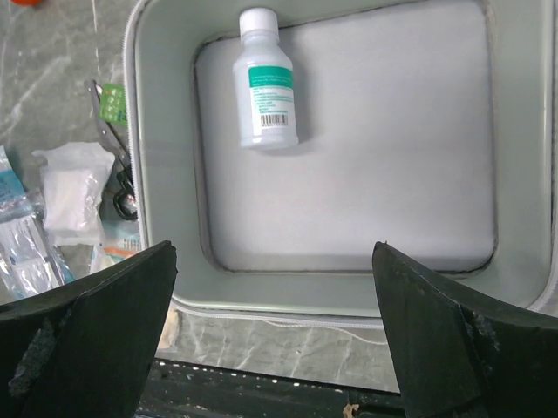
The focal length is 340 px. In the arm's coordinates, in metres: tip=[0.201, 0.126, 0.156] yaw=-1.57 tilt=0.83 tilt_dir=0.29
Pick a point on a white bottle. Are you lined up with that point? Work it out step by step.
White bottle: at (262, 70)
Where the gripper would land if lowered straight down: (332, 215)
Gap right in the image ≈ -0.042 m
Gap up in the image ≈ 0.107 m
Image right, in the arm's axes = (cos(yaw), sin(yaw)) = (cos(-1.57), sin(-1.57)) = (0.001, -1.000)
Image up, in the arm's axes = (-sin(yaw), cos(yaw)) = (1.000, 0.001)
Move = gap right * image right + gap up * image up = -0.042 * (0.001, -1.000) + 0.107 * (1.000, 0.001) = (0.107, 0.042) m
Goal = tip + move = (0.201, 0.126) + (0.107, 0.042) = (0.308, 0.168) m
Distance to move = sqrt(0.107^2 + 0.042^2) = 0.115 m
Lined up (within 0.02 m)? 0.115 >= 0.02, so no
